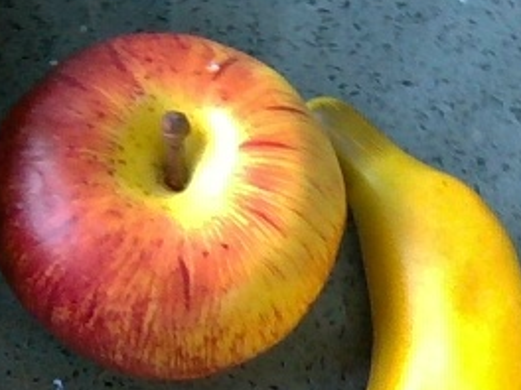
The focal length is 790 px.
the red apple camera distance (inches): 5.8
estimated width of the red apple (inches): 2.6
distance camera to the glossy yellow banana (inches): 6.8
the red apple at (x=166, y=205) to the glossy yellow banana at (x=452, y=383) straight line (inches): 2.9
